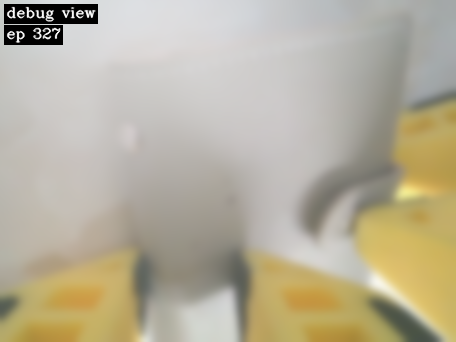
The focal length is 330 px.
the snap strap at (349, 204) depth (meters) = 0.093
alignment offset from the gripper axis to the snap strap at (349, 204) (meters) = 0.045 right; 0.016 up
